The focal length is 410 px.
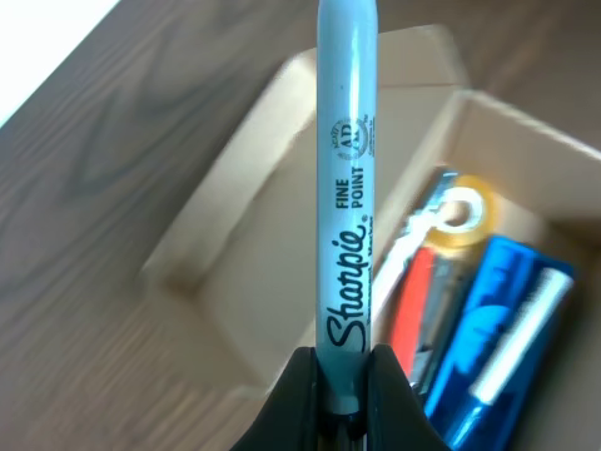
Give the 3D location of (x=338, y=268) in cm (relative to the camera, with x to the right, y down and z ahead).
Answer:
(0.8, 0.8, 7.8)

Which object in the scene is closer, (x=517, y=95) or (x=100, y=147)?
(x=517, y=95)

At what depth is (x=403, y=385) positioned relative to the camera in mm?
72

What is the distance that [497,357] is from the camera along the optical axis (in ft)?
0.77

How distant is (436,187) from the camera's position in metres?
0.28

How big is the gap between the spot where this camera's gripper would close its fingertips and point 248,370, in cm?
13.4

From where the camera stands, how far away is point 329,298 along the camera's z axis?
0.262 feet

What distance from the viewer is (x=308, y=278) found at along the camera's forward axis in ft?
0.73

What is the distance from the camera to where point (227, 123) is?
0.35m

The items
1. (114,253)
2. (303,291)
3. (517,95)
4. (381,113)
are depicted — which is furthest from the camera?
(114,253)

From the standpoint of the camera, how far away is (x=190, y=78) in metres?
0.37

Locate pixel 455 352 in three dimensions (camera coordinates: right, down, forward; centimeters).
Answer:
(9.9, 8.1, 25.1)

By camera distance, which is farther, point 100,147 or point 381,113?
point 100,147

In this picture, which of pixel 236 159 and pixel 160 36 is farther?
pixel 160 36

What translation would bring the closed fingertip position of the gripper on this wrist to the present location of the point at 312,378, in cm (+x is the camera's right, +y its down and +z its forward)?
(-0.5, -0.4, -1.6)

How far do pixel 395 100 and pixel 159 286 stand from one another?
0.22 m

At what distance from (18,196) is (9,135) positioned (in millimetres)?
61

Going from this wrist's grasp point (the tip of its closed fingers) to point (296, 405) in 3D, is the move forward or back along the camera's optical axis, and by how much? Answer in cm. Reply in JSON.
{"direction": "back", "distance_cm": 2.9}

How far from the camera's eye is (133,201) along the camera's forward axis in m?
0.35

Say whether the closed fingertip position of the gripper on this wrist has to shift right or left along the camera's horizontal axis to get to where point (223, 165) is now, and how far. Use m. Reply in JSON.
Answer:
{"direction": "left", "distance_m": 0.063}

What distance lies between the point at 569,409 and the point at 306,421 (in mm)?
208

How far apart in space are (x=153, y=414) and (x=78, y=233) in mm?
158

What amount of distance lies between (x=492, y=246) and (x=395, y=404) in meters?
0.23

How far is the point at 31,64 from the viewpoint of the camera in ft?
1.31

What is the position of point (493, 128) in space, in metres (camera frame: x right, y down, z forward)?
(0.113, -0.057, 0.227)

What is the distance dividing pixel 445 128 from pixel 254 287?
14.6 cm

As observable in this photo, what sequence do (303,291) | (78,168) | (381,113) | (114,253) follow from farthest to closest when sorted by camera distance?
1. (78,168)
2. (114,253)
3. (381,113)
4. (303,291)
